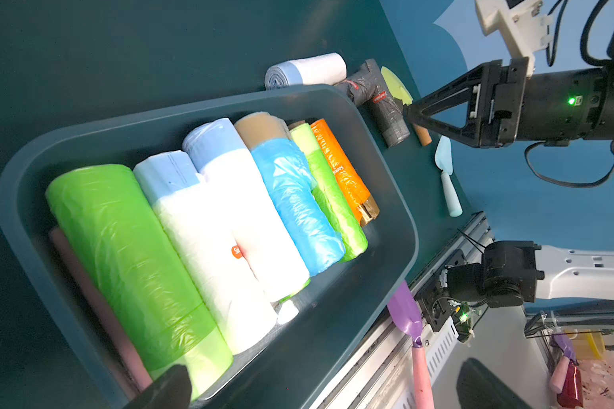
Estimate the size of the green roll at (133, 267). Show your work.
Real size: about 14.2 cm
Opposite edges: (79, 168), (202, 391)
Size in the image = sqrt((202 - 79)^2 + (391 - 168)^2) = 255 px
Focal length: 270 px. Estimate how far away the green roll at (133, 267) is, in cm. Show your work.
Distance from the camera = focal length * real size / size in the image = 270 * 14.2 / 255 = 15.0 cm
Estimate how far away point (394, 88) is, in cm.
58.4
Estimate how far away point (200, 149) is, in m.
0.208
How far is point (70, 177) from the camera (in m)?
0.151
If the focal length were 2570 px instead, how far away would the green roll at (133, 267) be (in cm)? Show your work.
Distance from the camera = focal length * real size / size in the image = 2570 * 14.2 / 255 = 143.1 cm
